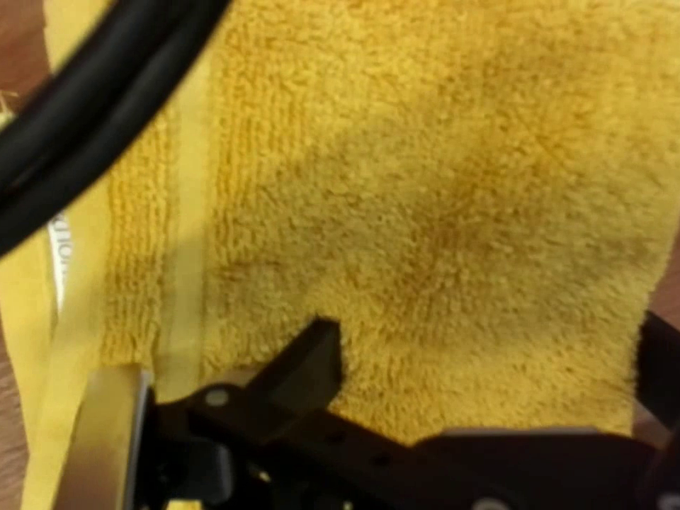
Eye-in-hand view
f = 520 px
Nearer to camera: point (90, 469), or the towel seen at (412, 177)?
Point (90, 469).
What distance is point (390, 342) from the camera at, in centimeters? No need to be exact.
Approx. 14 cm.
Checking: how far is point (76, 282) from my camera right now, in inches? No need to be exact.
Approx. 5 in.
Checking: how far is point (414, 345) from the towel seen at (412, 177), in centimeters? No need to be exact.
Approx. 4 cm.
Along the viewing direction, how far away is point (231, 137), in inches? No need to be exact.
Approx. 5 in.
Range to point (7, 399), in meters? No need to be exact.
Approx. 0.17 m.
